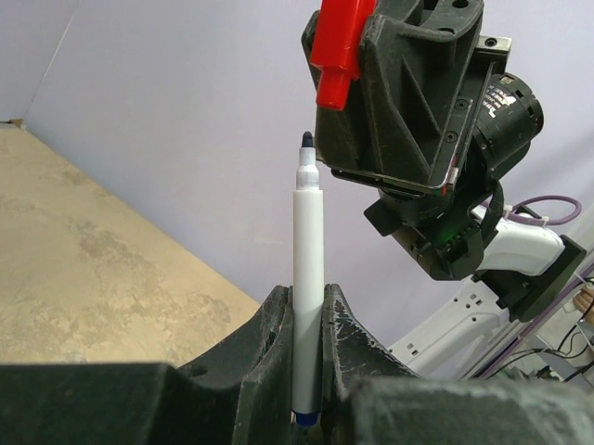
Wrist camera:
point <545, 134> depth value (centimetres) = 71.9
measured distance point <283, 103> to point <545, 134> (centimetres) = 49.8
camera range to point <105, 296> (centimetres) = 58.1
